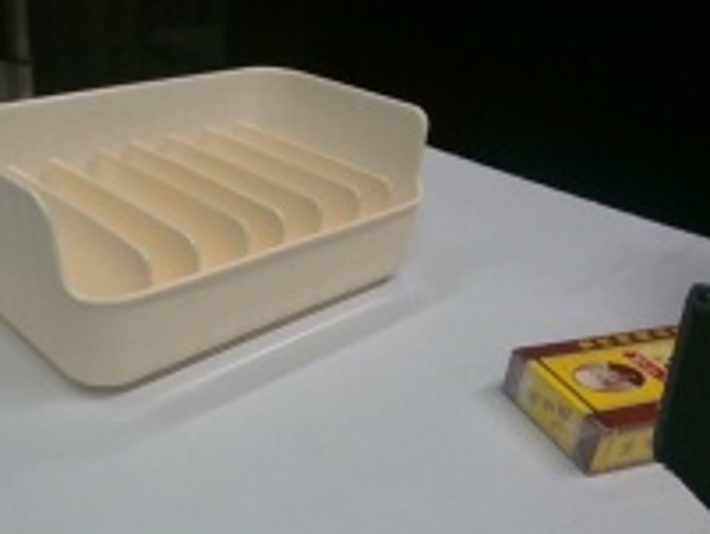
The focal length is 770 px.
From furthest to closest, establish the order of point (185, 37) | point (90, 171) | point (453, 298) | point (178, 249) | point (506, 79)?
point (185, 37) > point (506, 79) > point (453, 298) > point (90, 171) > point (178, 249)

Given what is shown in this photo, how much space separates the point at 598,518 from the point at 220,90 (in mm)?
313

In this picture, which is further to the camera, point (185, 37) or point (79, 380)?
point (185, 37)

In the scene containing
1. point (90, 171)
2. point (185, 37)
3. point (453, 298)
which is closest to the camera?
point (90, 171)

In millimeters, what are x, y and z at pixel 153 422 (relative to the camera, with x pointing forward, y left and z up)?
(306, 83, -64)

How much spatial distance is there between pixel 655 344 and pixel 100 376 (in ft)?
0.815

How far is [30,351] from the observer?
0.335 meters

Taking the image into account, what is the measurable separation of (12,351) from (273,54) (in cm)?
137.5

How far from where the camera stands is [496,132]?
1354 mm

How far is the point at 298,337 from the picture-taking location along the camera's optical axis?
38.2 centimetres

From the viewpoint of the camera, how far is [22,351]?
334 mm

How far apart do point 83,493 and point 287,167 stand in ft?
0.703

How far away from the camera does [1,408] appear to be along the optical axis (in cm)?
29.7

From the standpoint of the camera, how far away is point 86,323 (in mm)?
292

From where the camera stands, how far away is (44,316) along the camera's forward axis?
0.311 metres

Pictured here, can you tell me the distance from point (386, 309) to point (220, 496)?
170 mm

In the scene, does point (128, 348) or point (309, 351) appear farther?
point (309, 351)

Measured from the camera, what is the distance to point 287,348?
37.2 cm

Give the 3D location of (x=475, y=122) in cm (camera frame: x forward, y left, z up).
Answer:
(138.2, -19.8, 24.9)

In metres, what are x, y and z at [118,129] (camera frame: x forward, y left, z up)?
(0.416, 0.133, 0.077)

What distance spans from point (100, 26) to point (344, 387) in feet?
7.504

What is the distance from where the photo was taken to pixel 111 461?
28.2 centimetres

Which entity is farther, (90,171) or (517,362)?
(90,171)
